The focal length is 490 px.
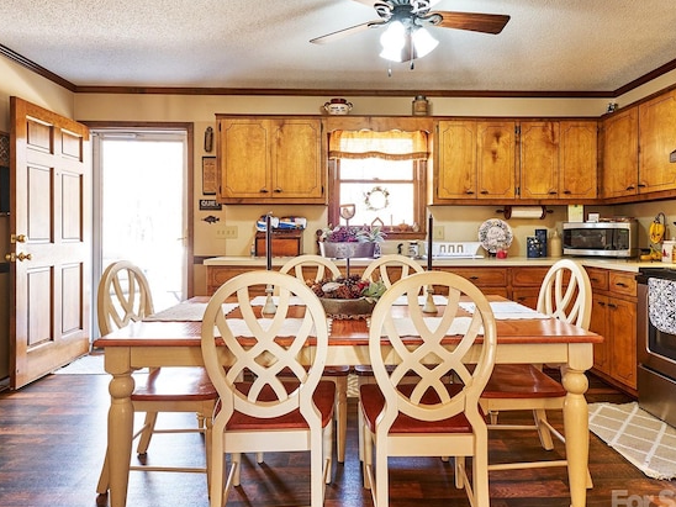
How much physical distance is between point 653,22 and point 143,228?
4.54 metres

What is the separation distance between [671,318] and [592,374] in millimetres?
1262

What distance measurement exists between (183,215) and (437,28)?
9.54 ft

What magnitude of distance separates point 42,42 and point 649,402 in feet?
15.6

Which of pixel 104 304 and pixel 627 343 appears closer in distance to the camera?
pixel 104 304

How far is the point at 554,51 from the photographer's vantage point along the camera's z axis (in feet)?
12.0

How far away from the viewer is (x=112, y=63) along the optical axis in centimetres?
402

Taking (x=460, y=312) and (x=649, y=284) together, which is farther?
(x=649, y=284)

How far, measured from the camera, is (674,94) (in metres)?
3.43

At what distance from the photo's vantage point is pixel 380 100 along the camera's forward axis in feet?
15.3

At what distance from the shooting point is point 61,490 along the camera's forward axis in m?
2.14

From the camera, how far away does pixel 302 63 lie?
13.0ft

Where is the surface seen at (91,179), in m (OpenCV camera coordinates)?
(-2.40, -0.72, 4.85)

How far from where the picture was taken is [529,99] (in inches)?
184

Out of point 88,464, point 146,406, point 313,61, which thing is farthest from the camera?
point 313,61

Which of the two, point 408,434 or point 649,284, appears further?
point 649,284

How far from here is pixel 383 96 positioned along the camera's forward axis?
4657 millimetres

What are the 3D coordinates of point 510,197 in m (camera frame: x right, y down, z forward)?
(1.54, -0.50, 4.41)

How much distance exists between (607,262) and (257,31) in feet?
10.2

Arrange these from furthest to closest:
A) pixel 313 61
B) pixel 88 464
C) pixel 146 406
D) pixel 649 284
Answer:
pixel 313 61, pixel 649 284, pixel 88 464, pixel 146 406

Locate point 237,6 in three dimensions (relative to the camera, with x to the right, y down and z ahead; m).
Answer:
(-0.60, -1.47, 2.99)

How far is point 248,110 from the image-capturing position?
464 centimetres

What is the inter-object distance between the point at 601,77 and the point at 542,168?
2.90ft
